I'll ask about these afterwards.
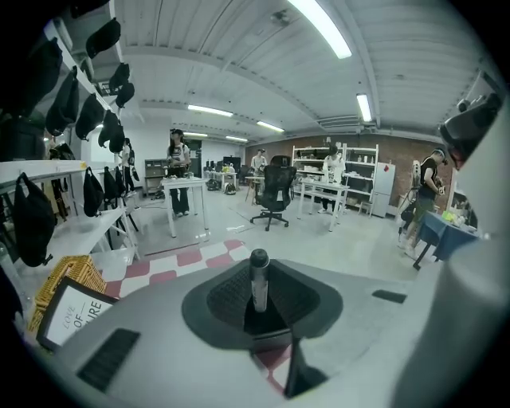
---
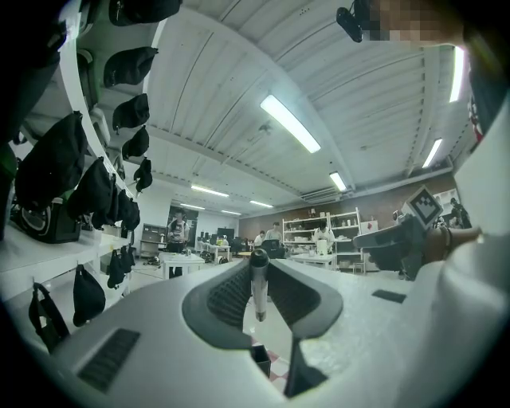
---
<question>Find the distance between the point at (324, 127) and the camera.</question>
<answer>145 cm</answer>
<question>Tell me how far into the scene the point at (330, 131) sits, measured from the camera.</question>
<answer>170 cm</answer>
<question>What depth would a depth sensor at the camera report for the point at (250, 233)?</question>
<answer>556 cm</answer>
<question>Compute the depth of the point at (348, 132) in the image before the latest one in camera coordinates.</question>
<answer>319 cm</answer>
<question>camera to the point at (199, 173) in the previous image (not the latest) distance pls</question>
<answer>573 cm</answer>
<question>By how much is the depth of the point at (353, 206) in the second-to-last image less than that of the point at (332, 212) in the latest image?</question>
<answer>61 cm</answer>
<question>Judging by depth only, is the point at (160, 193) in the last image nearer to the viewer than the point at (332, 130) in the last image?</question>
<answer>no</answer>
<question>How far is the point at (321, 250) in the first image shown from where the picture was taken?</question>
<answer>139 cm</answer>
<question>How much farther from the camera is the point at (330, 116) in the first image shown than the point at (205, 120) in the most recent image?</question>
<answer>135 cm</answer>
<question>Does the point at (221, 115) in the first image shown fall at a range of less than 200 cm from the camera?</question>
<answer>no</answer>
